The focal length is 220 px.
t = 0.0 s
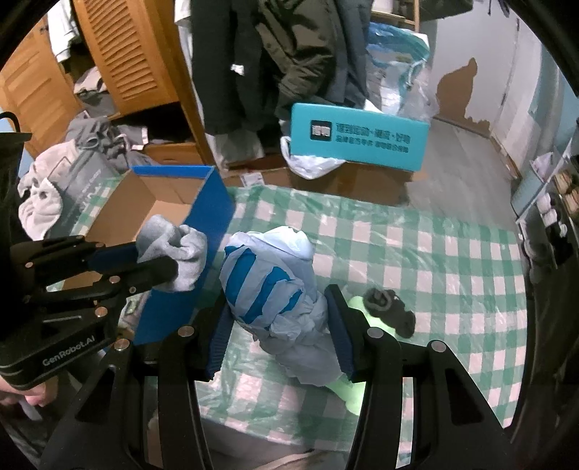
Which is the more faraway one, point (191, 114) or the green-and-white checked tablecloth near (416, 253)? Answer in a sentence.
Point (191, 114), it's more distant.

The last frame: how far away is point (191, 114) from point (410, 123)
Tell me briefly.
Somewhere around 74.0 cm.

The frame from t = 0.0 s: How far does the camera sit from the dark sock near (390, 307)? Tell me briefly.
25.6 cm.

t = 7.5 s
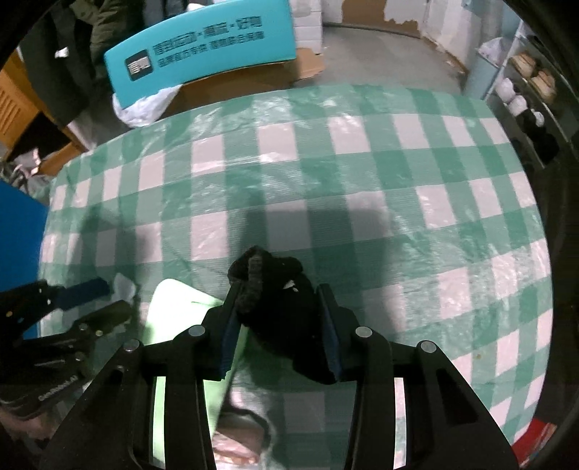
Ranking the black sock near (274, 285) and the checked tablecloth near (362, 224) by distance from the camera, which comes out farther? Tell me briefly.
Probably the checked tablecloth.

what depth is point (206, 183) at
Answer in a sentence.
The camera is 17.1 cm from point (206, 183).

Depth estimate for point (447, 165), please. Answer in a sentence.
I'd estimate 14.7 cm.

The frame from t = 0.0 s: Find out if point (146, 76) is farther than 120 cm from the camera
No.

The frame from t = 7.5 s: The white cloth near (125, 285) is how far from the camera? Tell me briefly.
Around 15.3 cm.

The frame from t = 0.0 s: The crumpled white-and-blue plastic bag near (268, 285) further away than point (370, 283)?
No.

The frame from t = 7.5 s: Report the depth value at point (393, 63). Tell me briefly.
Depth: 72.8 cm.

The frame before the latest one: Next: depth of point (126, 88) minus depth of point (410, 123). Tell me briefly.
Around 17.8 cm deeper.

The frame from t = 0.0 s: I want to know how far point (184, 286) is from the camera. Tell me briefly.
Roughly 14.4 cm.

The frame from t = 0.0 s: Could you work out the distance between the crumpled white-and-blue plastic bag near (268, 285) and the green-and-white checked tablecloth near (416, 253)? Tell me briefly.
Roughly 33.0 cm in a straight line.

